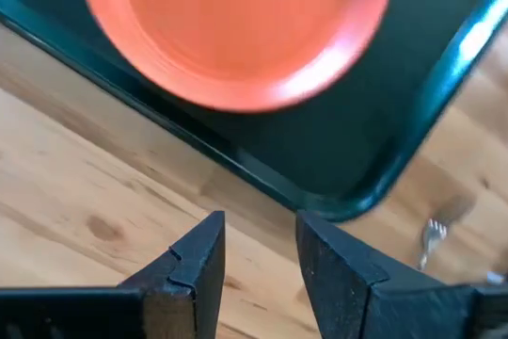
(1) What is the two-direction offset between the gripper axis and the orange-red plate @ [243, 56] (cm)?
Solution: left: 0.4 cm; up: 5.6 cm
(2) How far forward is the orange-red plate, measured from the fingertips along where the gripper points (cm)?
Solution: ~19.8 cm
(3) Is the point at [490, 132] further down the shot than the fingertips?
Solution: no
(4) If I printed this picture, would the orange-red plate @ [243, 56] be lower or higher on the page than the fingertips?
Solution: higher
